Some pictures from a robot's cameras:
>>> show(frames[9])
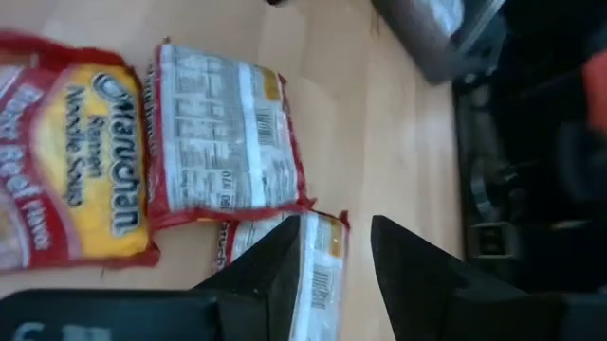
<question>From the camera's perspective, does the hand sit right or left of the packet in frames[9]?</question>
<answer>right</answer>
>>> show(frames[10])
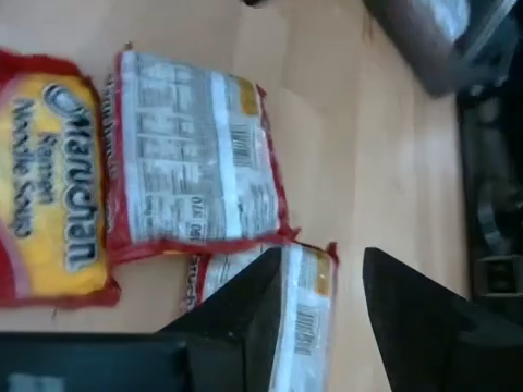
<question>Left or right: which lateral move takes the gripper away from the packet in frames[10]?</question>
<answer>right</answer>
